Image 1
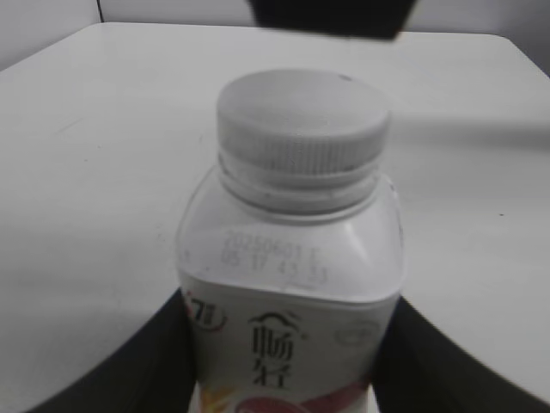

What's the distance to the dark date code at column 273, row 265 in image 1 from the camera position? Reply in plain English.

The distance from the camera to the dark date code at column 273, row 265 in image 1 is 3.5 inches.

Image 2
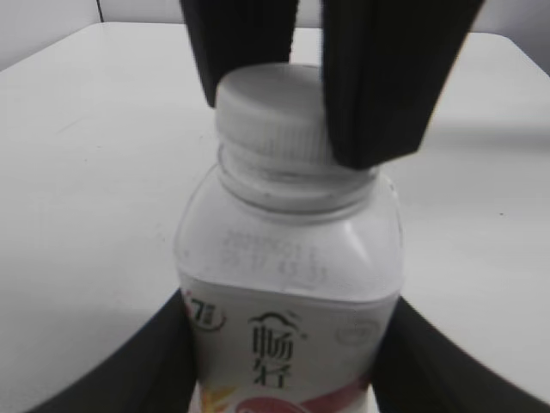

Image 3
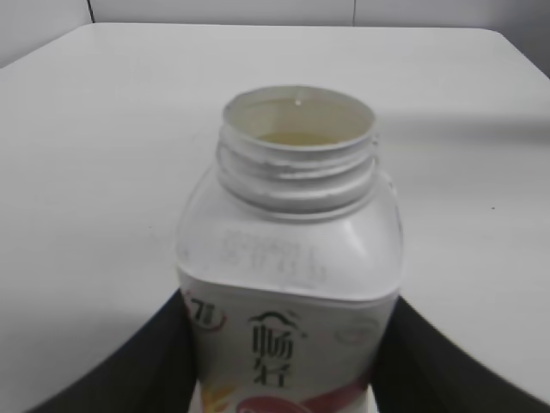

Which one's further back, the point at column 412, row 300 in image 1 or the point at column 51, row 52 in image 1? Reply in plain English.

Of the point at column 412, row 300 in image 1 and the point at column 51, row 52 in image 1, the one farther from the camera is the point at column 51, row 52 in image 1.

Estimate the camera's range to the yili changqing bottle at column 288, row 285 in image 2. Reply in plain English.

Along the camera's viewing axis, the yili changqing bottle at column 288, row 285 in image 2 is 3.5 inches out.

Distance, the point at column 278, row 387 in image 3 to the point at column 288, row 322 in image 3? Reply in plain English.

The estimated distance from the point at column 288, row 322 in image 3 to the point at column 278, row 387 in image 3 is 0.8 inches.

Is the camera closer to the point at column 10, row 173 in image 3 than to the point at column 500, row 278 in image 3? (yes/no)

No

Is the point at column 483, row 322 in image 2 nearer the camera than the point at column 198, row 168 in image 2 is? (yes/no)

Yes

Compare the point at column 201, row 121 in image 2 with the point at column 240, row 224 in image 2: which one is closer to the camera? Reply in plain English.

In the comparison between the point at column 201, row 121 in image 2 and the point at column 240, row 224 in image 2, the closer to the camera is the point at column 240, row 224 in image 2.

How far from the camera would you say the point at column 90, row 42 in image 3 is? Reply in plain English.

The camera sees the point at column 90, row 42 in image 3 at a depth of 22.0 inches.

